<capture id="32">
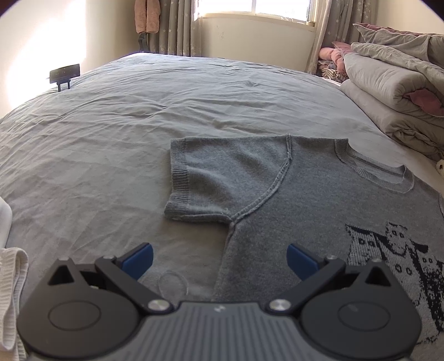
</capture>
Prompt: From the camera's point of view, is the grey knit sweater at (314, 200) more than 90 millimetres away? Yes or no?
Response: Yes

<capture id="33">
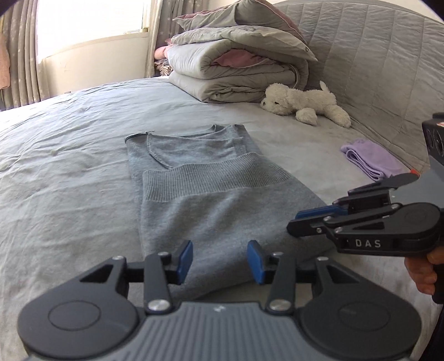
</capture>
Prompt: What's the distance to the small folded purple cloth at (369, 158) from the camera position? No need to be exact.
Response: 412 millimetres

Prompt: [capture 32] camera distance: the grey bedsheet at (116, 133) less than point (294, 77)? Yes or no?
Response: Yes

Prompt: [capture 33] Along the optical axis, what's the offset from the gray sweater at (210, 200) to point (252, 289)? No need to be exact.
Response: -61 millimetres

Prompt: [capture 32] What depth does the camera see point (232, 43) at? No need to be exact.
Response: 1891 millimetres

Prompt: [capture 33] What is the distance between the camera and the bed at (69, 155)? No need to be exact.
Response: 355 millimetres

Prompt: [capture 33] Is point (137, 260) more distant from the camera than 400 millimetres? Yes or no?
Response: No

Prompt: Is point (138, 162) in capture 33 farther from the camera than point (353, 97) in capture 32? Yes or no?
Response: No

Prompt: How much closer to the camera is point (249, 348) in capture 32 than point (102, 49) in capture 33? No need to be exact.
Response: 1581 millimetres

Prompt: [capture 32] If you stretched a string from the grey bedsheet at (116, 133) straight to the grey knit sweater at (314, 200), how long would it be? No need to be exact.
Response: 329 millimetres

